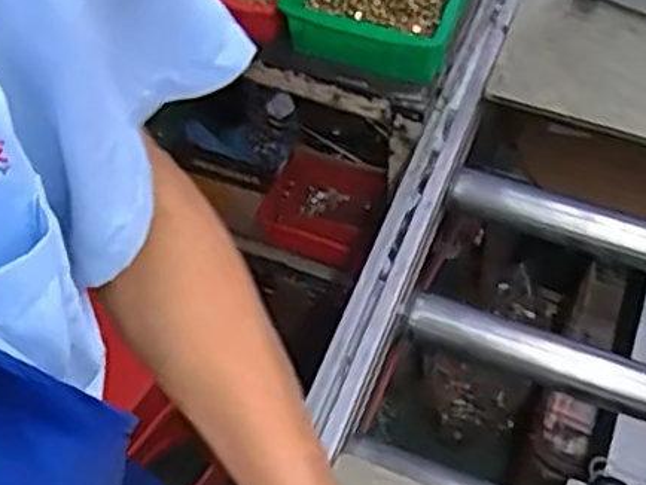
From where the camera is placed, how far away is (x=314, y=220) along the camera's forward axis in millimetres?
1220

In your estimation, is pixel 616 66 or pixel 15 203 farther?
pixel 616 66

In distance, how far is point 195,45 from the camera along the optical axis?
0.387m

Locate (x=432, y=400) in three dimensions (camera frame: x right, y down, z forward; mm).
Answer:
(176, 251, 1435)

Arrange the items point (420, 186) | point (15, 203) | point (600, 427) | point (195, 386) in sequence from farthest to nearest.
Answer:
point (600, 427), point (420, 186), point (195, 386), point (15, 203)

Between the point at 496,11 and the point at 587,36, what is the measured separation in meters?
0.107

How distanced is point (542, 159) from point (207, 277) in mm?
804

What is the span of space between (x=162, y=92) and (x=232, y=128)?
90.0 cm

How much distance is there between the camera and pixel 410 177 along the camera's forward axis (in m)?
0.865

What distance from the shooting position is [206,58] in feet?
1.317

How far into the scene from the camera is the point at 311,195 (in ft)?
4.116

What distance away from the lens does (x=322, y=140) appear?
4.244 ft

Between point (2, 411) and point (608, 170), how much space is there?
0.976 meters

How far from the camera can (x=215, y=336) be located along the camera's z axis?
47.8 centimetres

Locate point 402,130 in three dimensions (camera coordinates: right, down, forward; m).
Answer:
(0.084, -0.119, 0.917)

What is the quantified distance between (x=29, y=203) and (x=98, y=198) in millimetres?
69

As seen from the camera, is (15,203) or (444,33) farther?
(444,33)

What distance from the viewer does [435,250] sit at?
1199mm

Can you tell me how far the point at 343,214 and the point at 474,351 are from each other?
451 mm

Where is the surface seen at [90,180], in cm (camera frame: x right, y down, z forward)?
(-9.4, -2.5, 35.6)

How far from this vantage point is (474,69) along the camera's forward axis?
946 mm

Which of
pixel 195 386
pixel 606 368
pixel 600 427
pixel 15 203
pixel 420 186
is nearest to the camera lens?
pixel 15 203

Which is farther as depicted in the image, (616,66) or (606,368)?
(616,66)
